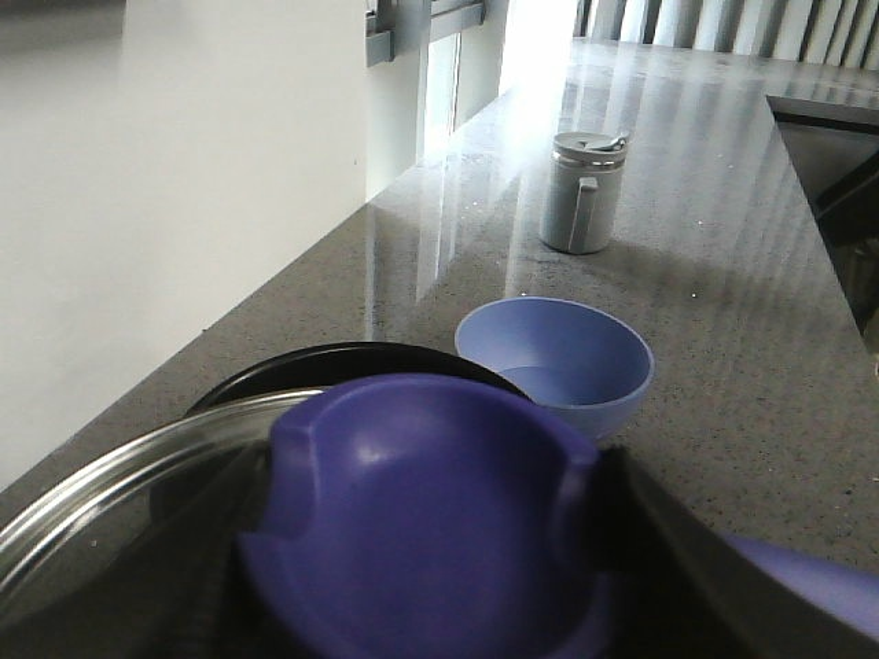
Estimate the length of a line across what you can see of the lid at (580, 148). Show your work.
Real span ≈ 8.0 cm
Endpoints: (555, 148), (626, 148)
Span in the image = 626 - 555 = 71 px
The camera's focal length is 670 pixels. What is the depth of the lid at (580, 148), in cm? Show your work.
Distance from the camera = focal length × real span / span in the image = 670 × 8.0 / 71 = 75.5 cm
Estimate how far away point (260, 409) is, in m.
0.24
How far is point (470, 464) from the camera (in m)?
0.12
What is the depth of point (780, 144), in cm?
129.4
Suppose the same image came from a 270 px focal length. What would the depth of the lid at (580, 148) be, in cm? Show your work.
Distance from the camera = focal length × real span / span in the image = 270 × 8.0 / 71 = 30.4 cm
